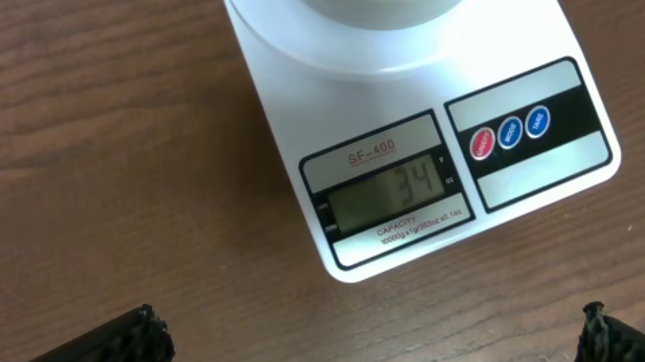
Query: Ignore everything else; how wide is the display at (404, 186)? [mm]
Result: Somewhere near 19 mm.
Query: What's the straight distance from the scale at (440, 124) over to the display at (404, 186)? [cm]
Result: Estimated: 3.4 cm.
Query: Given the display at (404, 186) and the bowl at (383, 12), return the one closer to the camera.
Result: The bowl is the nearer one.
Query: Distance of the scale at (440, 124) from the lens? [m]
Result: Roughly 0.206 m from the viewpoint.
